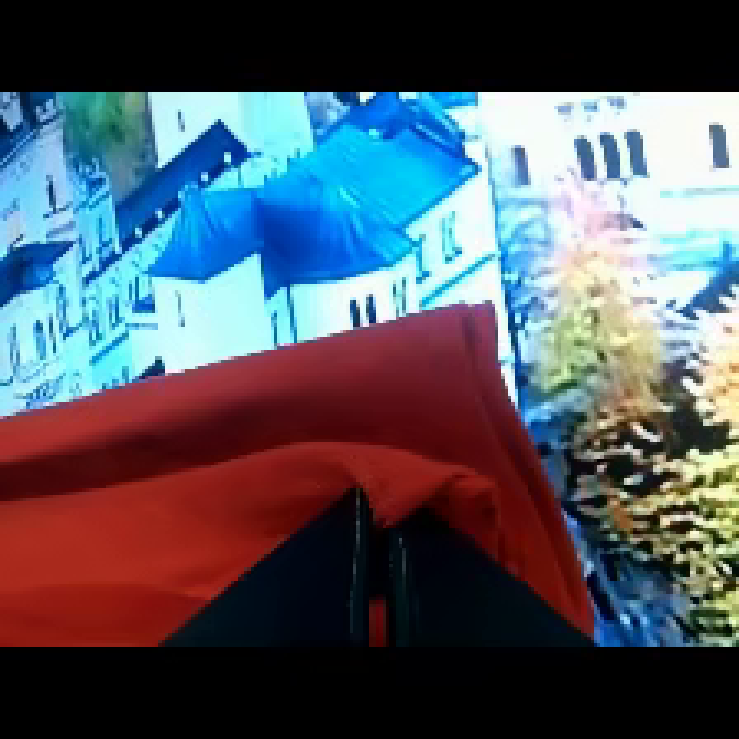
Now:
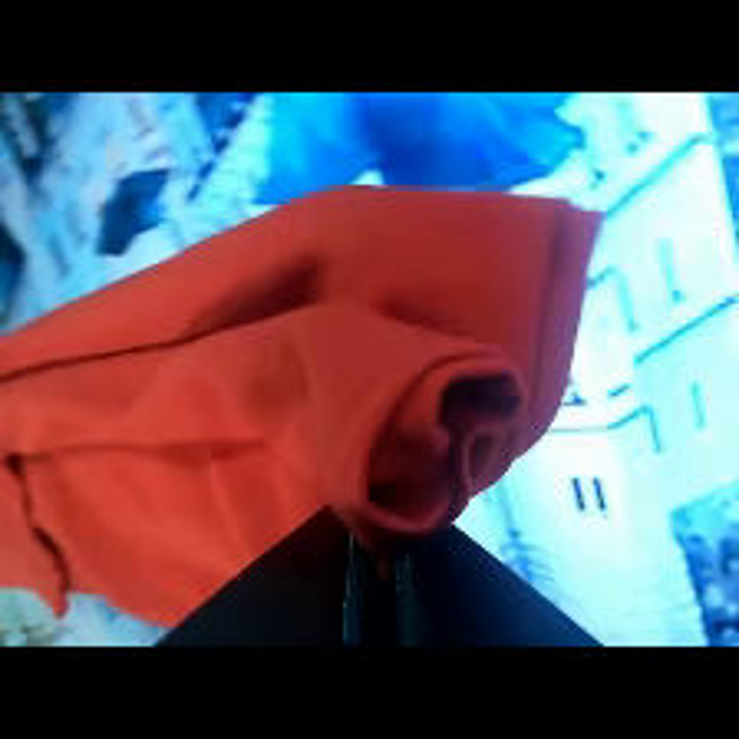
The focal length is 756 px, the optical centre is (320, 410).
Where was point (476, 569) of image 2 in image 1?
on the gripper
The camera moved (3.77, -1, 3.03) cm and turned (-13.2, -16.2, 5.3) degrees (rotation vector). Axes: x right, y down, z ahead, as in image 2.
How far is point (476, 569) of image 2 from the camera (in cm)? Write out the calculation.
Same point in image 1: it moves with the camera, so can't triangulate
Depth by eye ~ 12.5 cm
